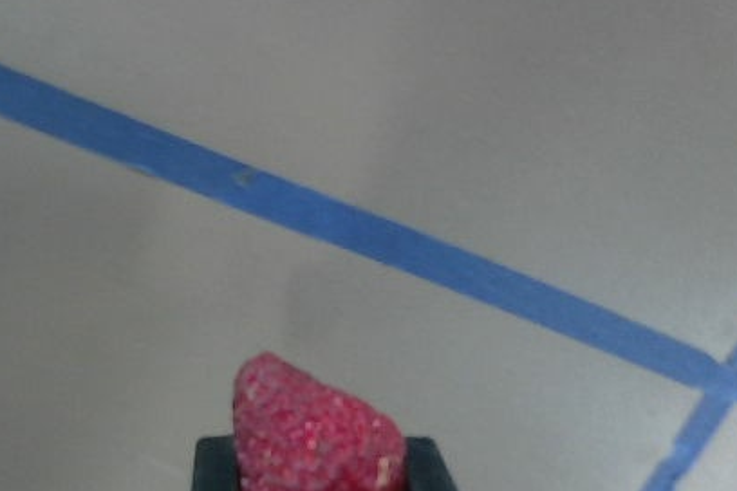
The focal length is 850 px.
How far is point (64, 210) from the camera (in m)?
0.174
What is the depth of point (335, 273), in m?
0.188
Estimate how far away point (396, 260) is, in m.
0.188
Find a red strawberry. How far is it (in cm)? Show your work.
Position in the image: (320, 453)
Opposite edges: (241, 469), (403, 457)
Size in the image = sqrt((403 - 241)^2 + (469 - 457)^2) = 162 px
True size ≈ 2.6 cm
Depth = focal length * true size / size in the image = 850 * 2.6 / 162 = 13.6 cm
